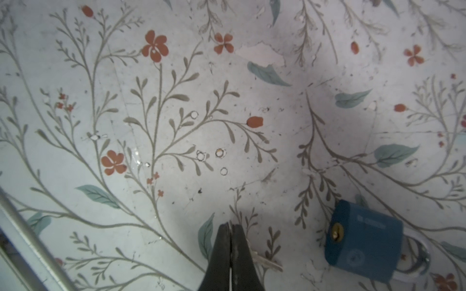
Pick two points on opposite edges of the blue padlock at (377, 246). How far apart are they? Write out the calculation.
True size ≈ 3.7 cm
Edges: (367, 277), (389, 216)
Apparent size = √((389 − 367)² + (277 − 216)²) = 65 px
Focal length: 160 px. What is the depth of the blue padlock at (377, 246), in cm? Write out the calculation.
Depth = focal length × true size ÷ apparent size = 160 × 3.7 ÷ 65 = 9.1 cm
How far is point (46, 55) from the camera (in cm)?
10.8
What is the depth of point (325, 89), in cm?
11.1
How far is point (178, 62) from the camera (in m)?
0.110
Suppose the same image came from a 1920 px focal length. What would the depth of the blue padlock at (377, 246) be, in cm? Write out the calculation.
Depth = focal length × true size ÷ apparent size = 1920 × 3.7 ÷ 65 = 109.3 cm
